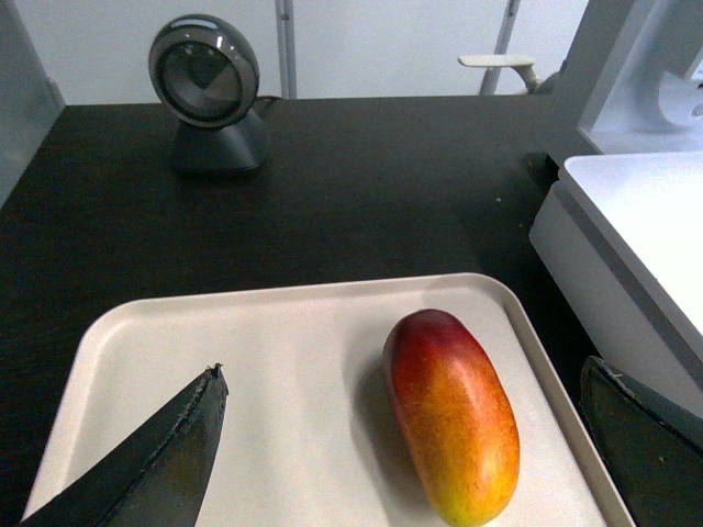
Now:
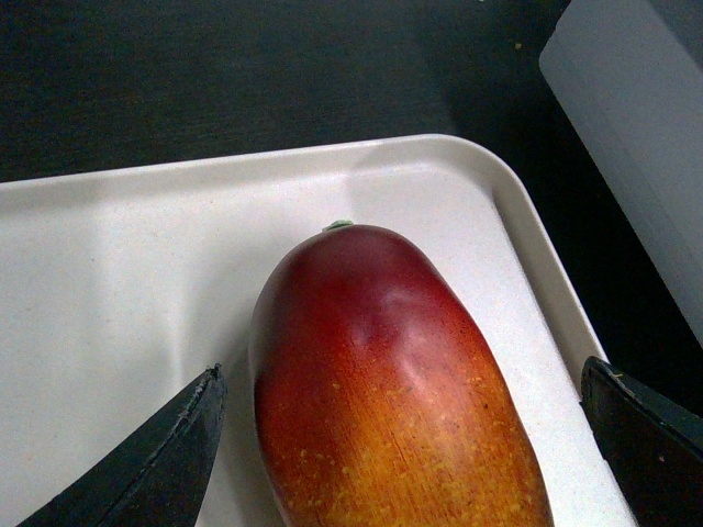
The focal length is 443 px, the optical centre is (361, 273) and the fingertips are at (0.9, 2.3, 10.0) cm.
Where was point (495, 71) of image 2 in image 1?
[505, 241]
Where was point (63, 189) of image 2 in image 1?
[281, 293]
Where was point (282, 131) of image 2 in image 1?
[389, 270]
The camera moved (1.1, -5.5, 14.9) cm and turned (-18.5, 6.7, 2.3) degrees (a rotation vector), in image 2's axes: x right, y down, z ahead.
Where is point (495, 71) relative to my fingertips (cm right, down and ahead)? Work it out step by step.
Match in image 1: (505, 241)
Lens distortion: small
Without the rotation = (505, 241) rotated by (18.5, -6.7, -2.3) degrees = (454, 87)
Disparity in x = 454 - 495 = -41 px
Pixels from centre = 454 - 361 = 93 px
Depth = (focal length · move right - pixels from centre · move ahead) / disparity = (443 · 1.1 - 93 · 14.9) / (-41) = (487.3 - 1385.7) / (-41) = -898.4 / (-41) = 21.9 cm
Right of the camera = (x - centre x) · depth / focal length = (495 - 361) · 21.9 / 443 = 6.6 cm
Down from the camera = (y - centre y) · depth / focal length = (71 - 273) · 21.9 / 443 = -10.0 cm
Offset = (right, down, depth) - fingertips = (6.6, -10.0, 21.9) - (0.9, 2.3, 10.0) = (5.7, -12.3, 11.9) cm
Between the fingers? no
